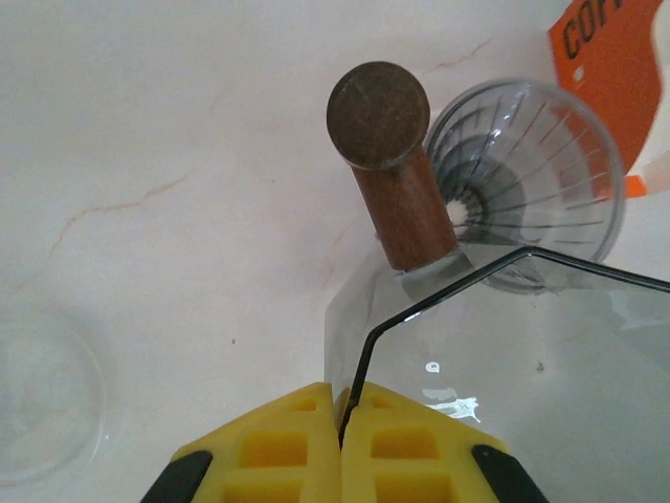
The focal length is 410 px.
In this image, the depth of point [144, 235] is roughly 25 centimetres.
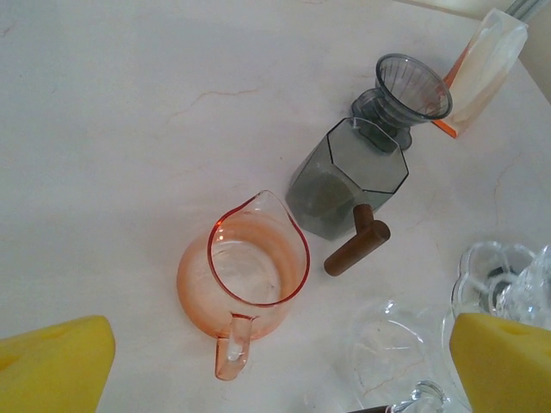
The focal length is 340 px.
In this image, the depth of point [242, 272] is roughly 32 centimetres.
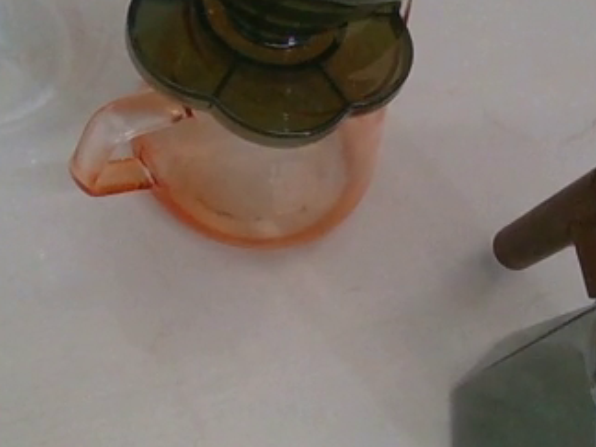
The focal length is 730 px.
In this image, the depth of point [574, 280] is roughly 33 centimetres.
